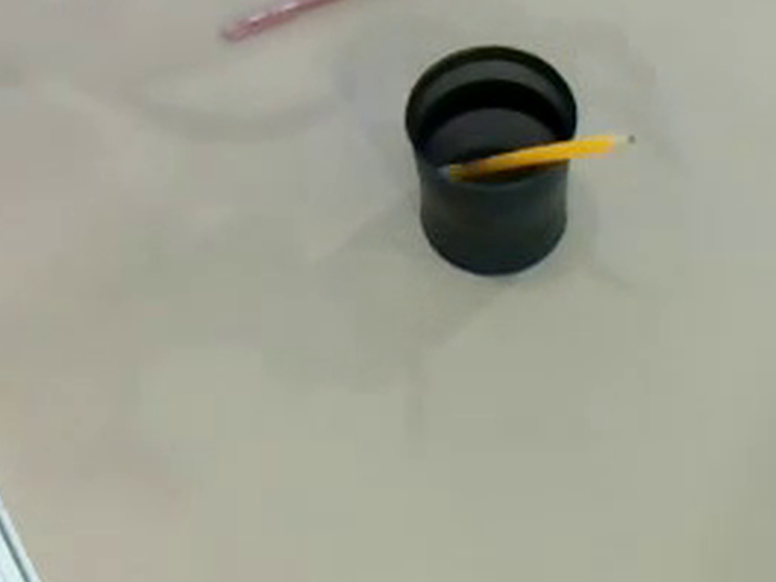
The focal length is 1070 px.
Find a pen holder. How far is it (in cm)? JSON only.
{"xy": [480, 98], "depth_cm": 54.2}
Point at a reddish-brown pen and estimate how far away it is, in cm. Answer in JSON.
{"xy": [271, 16], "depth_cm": 63.6}
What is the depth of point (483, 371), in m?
0.564
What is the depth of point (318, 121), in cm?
61.3
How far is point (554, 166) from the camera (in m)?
0.498
